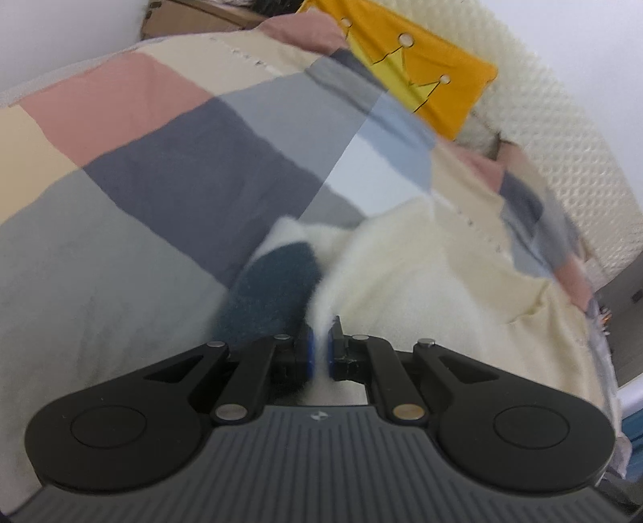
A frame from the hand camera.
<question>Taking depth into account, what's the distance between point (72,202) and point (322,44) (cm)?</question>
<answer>Straight line: 68.3cm.</answer>
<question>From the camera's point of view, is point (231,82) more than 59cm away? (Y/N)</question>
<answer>N</answer>
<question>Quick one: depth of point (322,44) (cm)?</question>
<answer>Roughly 60.8cm from the viewpoint.</answer>
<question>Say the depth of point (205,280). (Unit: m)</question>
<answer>0.181m, roughly.</answer>
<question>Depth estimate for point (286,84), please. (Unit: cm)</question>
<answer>About 45.9cm from the camera.</answer>
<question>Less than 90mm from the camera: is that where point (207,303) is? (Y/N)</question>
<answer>N</answer>
